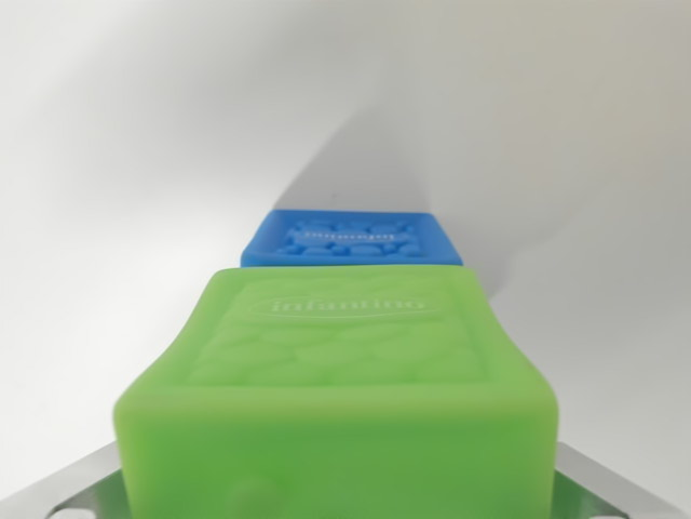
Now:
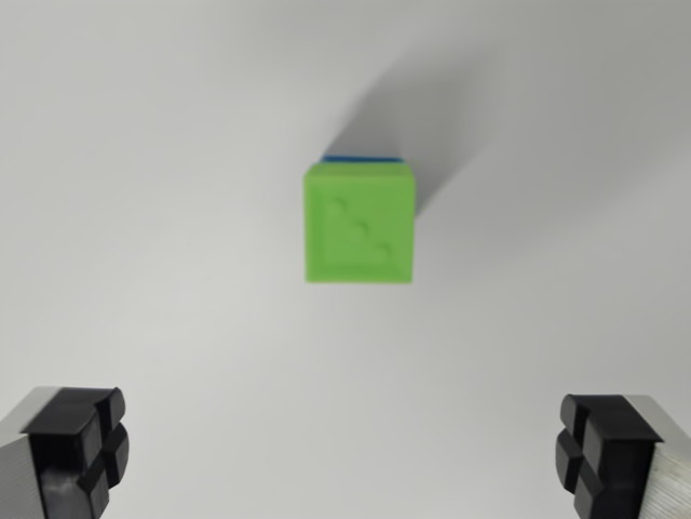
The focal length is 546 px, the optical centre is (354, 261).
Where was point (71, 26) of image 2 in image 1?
out of view
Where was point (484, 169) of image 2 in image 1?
[597, 234]
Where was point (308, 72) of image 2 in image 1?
[237, 40]
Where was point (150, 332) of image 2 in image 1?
out of view
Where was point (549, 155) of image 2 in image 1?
out of view
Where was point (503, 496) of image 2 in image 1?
out of view
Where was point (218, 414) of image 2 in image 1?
out of view
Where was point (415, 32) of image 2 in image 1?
out of view
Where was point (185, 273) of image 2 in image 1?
[18, 427]
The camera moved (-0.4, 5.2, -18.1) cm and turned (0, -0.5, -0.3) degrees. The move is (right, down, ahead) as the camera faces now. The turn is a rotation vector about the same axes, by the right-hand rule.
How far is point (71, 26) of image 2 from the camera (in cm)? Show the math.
Same point in image 1: out of view, so can't triangulate
Depth: about 33.8 cm
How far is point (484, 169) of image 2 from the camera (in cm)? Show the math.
Same point in image 1: (597, 234)
Lens distortion: small
Corrected for the turn = (597, 234) rotated by (0, 0.5, 0.3) degrees = (603, 235)
Disparity in x = 603 - 484 = 119 px
Pixels from centre = 603 - 354 = 249 px
Depth = (focal length * move right - pixels from centre * move ahead) / disparity = (546 * (-0.4) - 249 * (-18.1)) / 119 = (-218.4 - (-4506.9)) / 119 = 4288.5 / 119 = 36.0 cm
